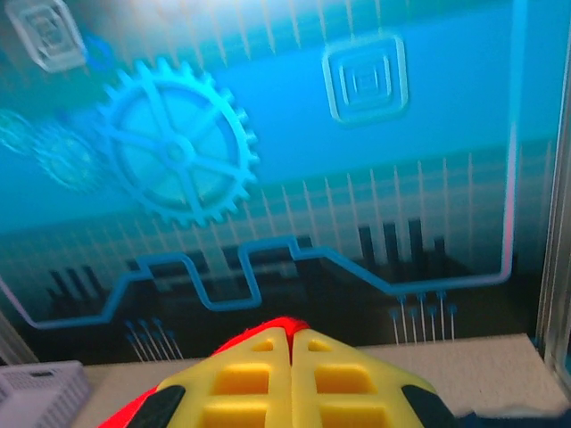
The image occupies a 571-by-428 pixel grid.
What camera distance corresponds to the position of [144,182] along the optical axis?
630 mm

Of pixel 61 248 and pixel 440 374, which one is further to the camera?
pixel 61 248

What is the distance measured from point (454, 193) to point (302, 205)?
251mm

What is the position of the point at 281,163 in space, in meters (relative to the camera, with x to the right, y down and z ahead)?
(-0.009, -0.090, 0.582)

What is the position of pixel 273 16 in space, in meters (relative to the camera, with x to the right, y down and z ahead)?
(-0.019, -0.280, 0.483)

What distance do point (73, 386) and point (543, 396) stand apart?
915 millimetres

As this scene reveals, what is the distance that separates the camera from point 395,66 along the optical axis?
492 millimetres

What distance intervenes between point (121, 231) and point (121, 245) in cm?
3.5

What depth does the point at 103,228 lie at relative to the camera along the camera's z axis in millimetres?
689

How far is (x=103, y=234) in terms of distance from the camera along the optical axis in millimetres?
696

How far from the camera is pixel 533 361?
627mm

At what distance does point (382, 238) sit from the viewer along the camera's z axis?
24.47 inches

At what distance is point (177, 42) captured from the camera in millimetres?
514

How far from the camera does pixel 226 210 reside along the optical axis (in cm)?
63.7

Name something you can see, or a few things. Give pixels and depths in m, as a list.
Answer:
- pale perforated basket (36, 388): 0.841 m

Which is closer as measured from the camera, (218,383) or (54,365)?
(218,383)

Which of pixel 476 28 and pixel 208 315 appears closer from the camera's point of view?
pixel 476 28

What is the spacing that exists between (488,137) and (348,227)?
25.8cm
